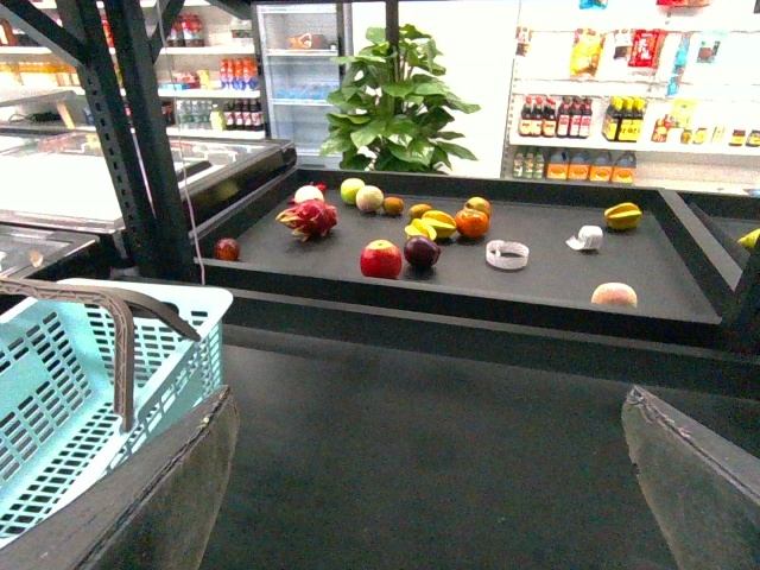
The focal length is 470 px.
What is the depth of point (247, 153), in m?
1.539
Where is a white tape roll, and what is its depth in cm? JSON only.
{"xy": [508, 253], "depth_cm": 113.9}
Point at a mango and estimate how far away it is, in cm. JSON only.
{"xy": [615, 295], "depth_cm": 90.9}
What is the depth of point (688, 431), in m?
0.083
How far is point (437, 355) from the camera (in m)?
0.816
